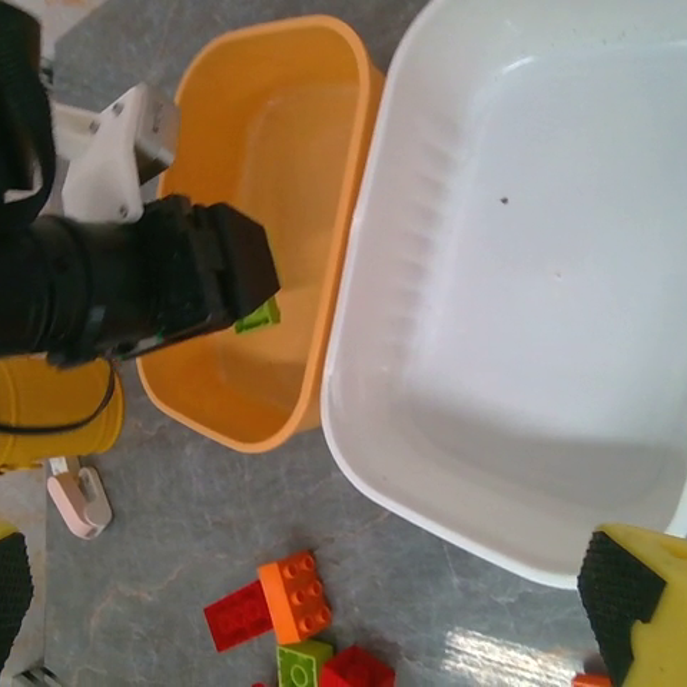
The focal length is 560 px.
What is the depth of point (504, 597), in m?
0.286
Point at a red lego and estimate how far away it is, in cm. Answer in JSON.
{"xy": [241, 616], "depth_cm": 38.1}
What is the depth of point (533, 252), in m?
0.281
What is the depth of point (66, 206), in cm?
28.1
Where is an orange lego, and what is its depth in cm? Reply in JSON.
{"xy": [294, 593], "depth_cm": 34.3}
